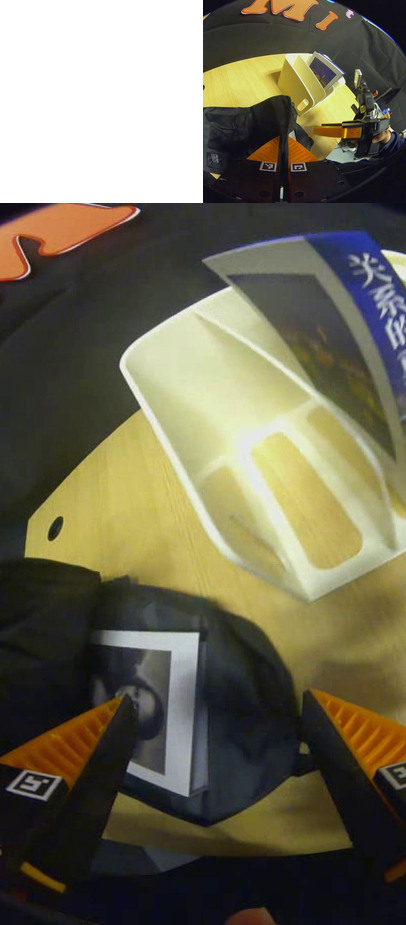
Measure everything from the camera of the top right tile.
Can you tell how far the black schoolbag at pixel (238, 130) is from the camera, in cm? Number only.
21.2
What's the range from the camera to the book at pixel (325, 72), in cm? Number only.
36.1
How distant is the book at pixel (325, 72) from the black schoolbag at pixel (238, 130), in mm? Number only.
413
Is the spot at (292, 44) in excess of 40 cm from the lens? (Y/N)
Y
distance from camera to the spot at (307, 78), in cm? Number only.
38.5
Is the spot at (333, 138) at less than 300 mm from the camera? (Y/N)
N
